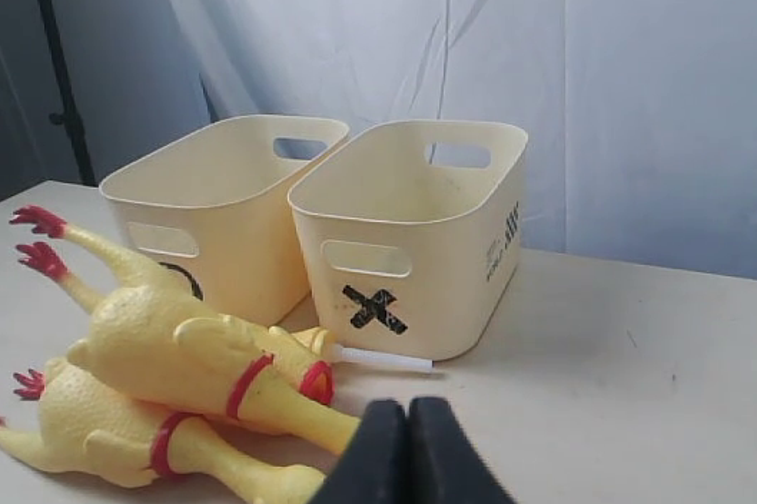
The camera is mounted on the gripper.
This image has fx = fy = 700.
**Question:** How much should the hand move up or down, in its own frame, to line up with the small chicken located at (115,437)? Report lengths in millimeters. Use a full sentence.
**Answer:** In the gripper's frame, the vertical correction needed to align with the small chicken located at (115,437) is 217 millimeters down.

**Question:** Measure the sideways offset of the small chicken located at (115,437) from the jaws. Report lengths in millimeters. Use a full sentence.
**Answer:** The left/right displacement of the small chicken located at (115,437) relative to the tool tip is 200 millimeters left.

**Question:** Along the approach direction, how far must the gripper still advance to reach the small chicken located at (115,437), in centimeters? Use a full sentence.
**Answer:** Ignoring sideways offset, the small chicken located at (115,437) is ahead of the fingertips along the tool axis by 32.3 centimeters.

